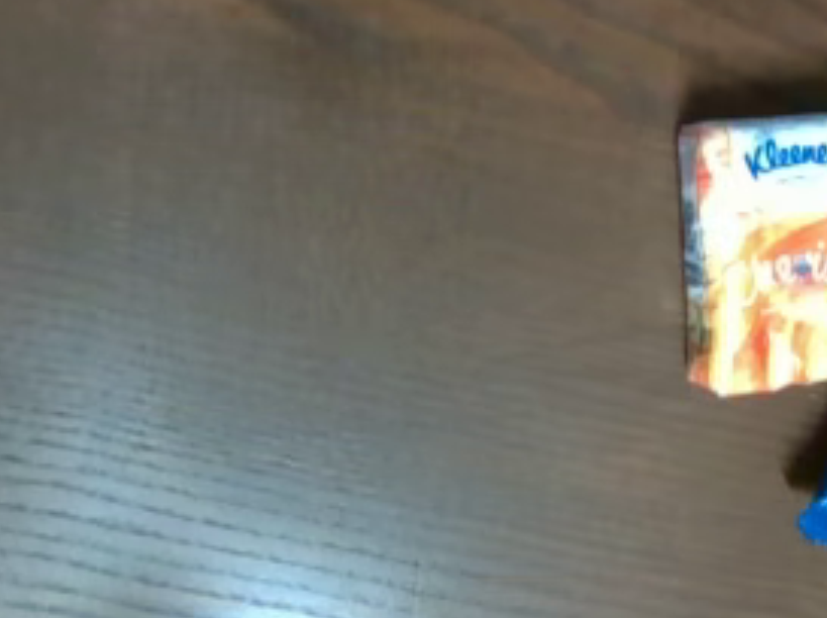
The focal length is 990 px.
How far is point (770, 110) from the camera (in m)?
0.286
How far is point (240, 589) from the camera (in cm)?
28.7
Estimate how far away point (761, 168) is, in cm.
25.9
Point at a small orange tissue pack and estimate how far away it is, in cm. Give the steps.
Pixel: (783, 177)
Edge pixels: (781, 120), (793, 383)
Size in pixels = √((793 - 781)² + (383 - 120)²) = 263 px
Actual size ≈ 7.2 cm
Distance = focal length × actual size / size in pixels = 990 × 7.2 / 263 = 27.1 cm
